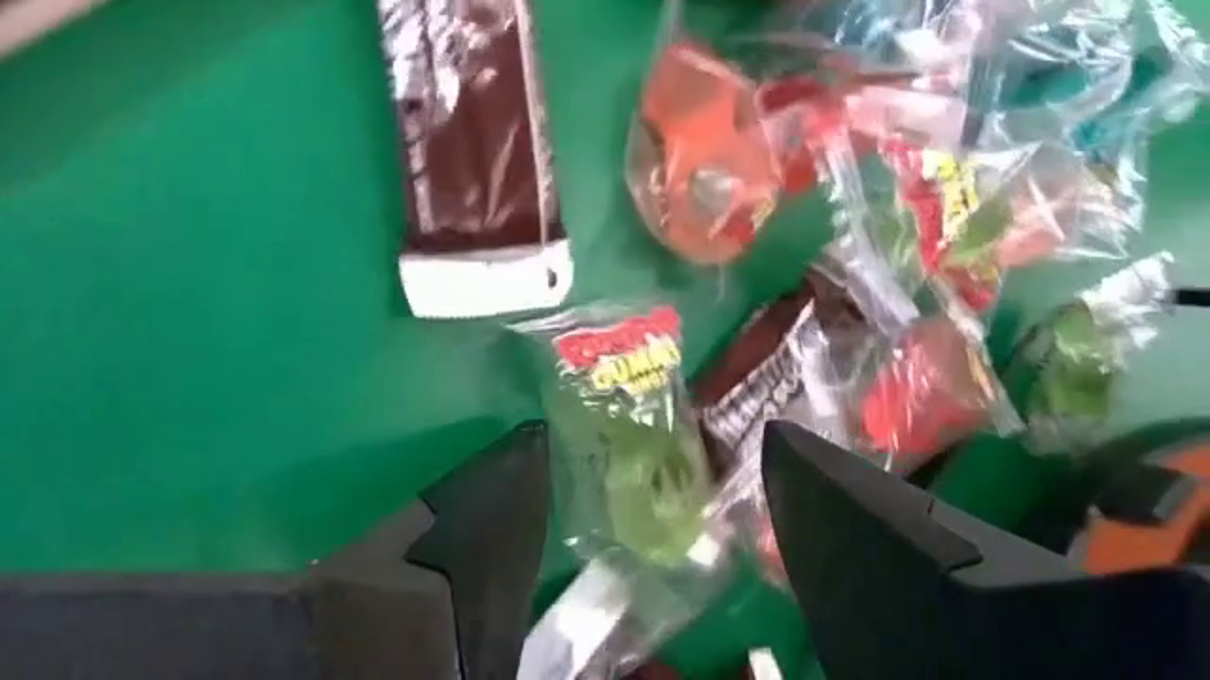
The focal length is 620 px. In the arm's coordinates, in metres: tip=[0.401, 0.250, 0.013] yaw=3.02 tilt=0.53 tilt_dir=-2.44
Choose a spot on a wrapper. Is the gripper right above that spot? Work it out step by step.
Wrapper: pixel (484, 257)
Spot straight below the gripper: (653, 449)
Error right in the image: about -0.030 m
Error up in the image: about 0.034 m
Image right, in the arm's axes = (cos(yaw), sin(yaw)) = (cos(3.02), sin(3.02)) = (-0.993, 0.121)
Image up, in the arm's axes = (-sin(yaw), cos(yaw)) = (-0.121, -0.993)
Move = error right * image right + error up * image up = -0.030 * (-0.993, 0.121) + 0.034 * (-0.121, -0.993) = (0.026, -0.037) m
Goal = tip + move = (0.401, 0.250) + (0.026, -0.037) = (0.427, 0.213) m
Distance to move = sqrt(0.026^2 + (-0.037)^2) = 0.045 m
Lined up (within 0.02 m)? 0.045 >= 0.02, so no
